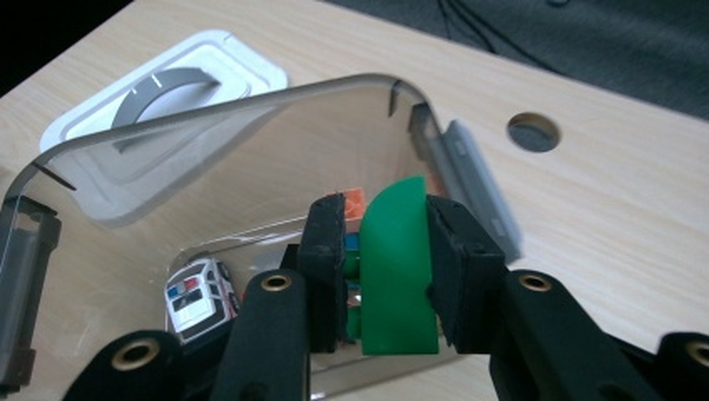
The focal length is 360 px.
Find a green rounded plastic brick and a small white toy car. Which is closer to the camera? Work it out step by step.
Green rounded plastic brick: at (400, 329), depth ≈ 8.5 cm
Small white toy car: at (199, 294), depth ≈ 24.9 cm
Comparison: 8.5 < 24.9
Closer to the camera: green rounded plastic brick
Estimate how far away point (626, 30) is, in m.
1.288
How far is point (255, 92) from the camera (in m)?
0.390
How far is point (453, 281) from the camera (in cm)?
7.5
